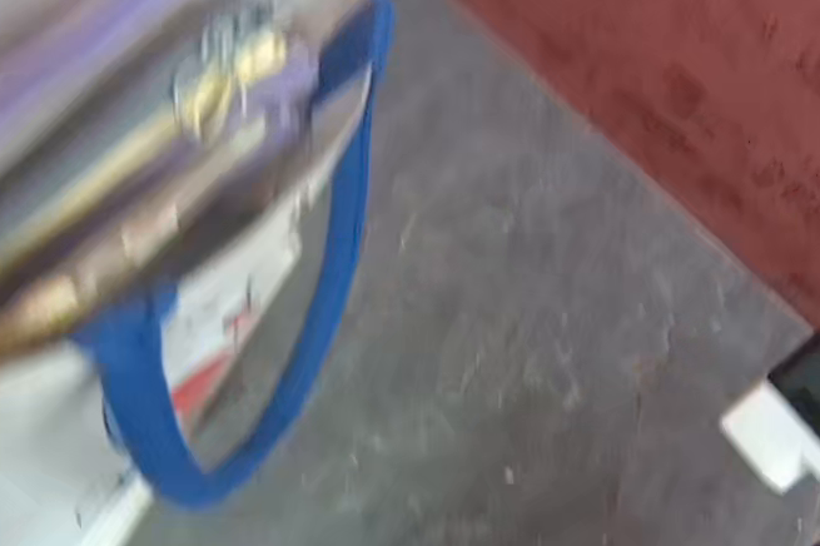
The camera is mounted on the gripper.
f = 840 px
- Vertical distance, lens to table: 0.417 m
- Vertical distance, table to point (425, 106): 0.000 m
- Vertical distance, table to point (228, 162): 0.204 m
